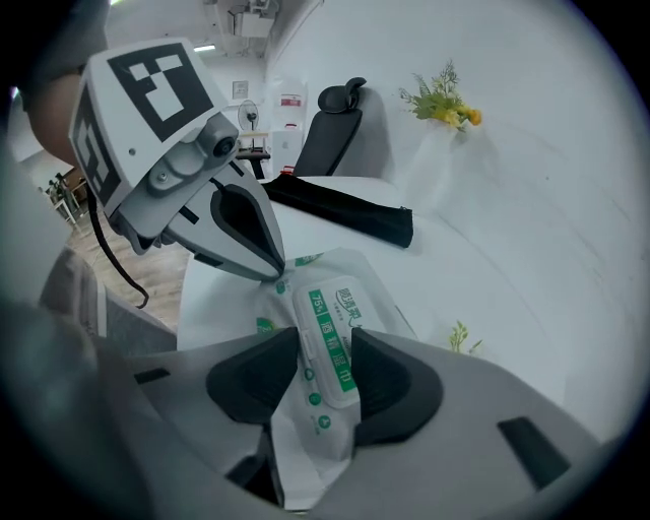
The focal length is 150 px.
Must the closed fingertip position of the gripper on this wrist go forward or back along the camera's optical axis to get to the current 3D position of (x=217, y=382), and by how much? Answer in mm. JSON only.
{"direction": "back", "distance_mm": 68}

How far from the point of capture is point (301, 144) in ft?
4.188

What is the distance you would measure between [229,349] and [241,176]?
0.454 ft

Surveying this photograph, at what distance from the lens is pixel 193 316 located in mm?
131

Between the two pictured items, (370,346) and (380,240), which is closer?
(370,346)

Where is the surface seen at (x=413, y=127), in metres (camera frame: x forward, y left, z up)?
(0.389, -0.292, 0.433)

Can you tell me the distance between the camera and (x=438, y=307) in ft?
0.596

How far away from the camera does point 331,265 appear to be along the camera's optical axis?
15.9 cm

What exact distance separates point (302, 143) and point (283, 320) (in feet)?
5.298

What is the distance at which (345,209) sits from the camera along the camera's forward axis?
1.030 ft

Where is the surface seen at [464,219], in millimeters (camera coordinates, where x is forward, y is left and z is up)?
(336, -378, 99)

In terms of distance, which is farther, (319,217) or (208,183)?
(319,217)

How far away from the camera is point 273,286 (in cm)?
14.0

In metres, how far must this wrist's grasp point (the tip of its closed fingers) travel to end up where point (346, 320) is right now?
0.024

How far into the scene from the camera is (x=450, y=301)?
191mm

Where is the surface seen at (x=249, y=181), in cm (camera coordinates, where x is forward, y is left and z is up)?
(13.1, 7.5, 7.2)

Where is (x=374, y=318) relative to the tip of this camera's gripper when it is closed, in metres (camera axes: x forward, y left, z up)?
(0.012, -0.046, 0.002)

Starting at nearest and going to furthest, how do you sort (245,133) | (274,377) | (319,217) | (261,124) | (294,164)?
(274,377) → (319,217) → (294,164) → (245,133) → (261,124)

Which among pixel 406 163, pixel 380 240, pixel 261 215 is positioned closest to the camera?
pixel 261 215

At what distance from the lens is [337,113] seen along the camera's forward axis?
1.849ft

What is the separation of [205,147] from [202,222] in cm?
5.2

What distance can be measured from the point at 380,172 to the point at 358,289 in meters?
0.624

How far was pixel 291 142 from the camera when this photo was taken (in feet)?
4.070

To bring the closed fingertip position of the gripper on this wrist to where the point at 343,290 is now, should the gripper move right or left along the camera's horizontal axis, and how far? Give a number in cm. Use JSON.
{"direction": "right", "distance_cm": 2.2}

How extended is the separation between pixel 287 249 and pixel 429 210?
1.366 feet

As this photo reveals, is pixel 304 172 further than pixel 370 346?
Yes

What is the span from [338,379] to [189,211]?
15.2 cm
